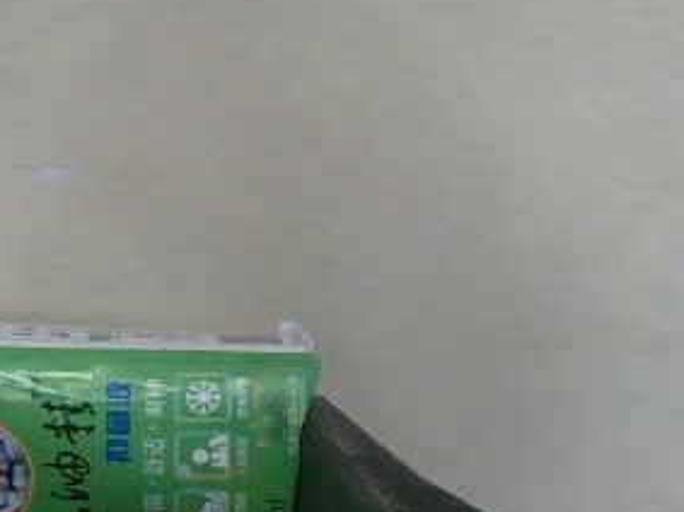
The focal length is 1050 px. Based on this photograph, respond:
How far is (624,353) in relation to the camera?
0.198m

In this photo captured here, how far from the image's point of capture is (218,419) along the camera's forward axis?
13.2 cm

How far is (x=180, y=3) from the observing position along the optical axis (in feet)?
0.547

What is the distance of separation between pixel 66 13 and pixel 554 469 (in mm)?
117

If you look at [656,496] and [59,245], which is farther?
[656,496]

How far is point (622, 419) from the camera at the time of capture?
20.1 cm

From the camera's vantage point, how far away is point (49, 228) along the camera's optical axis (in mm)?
168

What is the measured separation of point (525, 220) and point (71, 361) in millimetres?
90

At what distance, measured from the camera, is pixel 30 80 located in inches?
6.41

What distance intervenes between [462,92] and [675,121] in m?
0.037

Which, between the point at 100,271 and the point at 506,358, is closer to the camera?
the point at 100,271

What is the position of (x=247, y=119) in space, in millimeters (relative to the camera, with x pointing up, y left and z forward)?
(22, 16, 173)

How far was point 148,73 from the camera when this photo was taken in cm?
16.8

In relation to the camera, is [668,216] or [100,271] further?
[668,216]

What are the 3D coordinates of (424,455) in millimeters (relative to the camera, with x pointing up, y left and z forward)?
(-36, -14, 193)

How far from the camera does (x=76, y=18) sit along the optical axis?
0.534 ft

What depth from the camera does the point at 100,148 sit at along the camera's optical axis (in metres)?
0.168

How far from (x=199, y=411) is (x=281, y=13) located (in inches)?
2.80

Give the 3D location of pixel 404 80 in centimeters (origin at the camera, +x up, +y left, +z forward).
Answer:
(2.8, -0.9, 17.9)

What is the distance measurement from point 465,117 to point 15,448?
0.094m

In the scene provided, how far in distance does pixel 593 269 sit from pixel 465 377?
2.8cm
